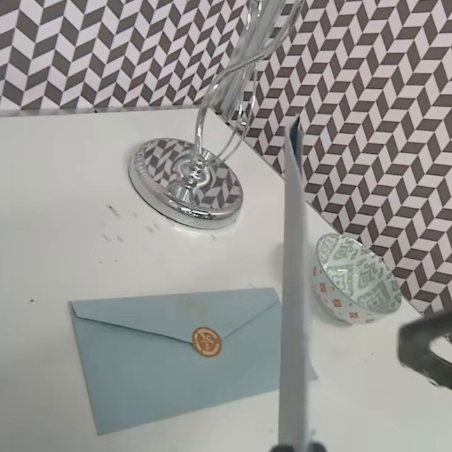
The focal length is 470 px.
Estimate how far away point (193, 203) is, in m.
0.553
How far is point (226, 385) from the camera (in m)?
0.418
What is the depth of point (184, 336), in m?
0.431
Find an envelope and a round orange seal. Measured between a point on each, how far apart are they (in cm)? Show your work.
Envelope: pixel (151, 378), depth ≈ 38.7 cm
Round orange seal: pixel (207, 340), depth ≈ 43.9 cm
Difference across the image ≈ 4.1 cm
Depth difference = 43.9 − 38.7 = 5.2 cm
Straight-line distance = √(difference across the image² + depth difference²) = √(4.1² + 5.2²) = 6.6 cm
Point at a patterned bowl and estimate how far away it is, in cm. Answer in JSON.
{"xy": [356, 287], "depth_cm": 55.4}
